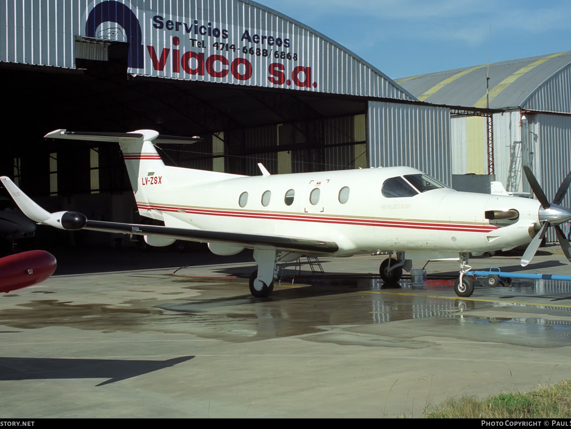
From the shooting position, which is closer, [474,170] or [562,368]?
[562,368]

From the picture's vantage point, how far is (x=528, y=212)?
37.6 ft

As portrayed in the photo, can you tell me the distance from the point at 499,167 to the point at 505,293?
61.5ft

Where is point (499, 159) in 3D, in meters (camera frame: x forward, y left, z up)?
(30.86, -11.05, 2.83)

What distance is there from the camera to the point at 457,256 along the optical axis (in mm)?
12796

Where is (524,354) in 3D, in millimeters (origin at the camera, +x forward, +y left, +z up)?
(7163, -2857, -1670)

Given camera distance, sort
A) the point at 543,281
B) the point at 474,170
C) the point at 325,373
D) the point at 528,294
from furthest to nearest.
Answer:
the point at 474,170 > the point at 543,281 > the point at 528,294 > the point at 325,373

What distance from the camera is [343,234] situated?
45.3 feet

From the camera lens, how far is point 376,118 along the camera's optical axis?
1034 inches

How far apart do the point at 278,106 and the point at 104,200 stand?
17.0 meters

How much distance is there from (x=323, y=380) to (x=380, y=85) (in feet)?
72.0

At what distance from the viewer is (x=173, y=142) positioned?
1892 centimetres

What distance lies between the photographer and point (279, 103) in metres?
31.7

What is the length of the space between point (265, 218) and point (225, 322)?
5.26 m

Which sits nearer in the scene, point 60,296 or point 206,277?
point 60,296

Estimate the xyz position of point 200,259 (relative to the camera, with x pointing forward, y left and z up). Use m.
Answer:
(26.42, 3.75, -1.95)

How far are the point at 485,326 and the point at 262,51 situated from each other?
1695 cm

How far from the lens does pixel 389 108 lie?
26679mm

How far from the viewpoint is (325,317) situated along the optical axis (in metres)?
10.6

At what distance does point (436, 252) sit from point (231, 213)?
572 centimetres

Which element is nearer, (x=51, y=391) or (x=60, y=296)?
(x=51, y=391)

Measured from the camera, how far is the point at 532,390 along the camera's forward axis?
217 inches

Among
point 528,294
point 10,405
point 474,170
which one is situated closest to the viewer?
point 10,405
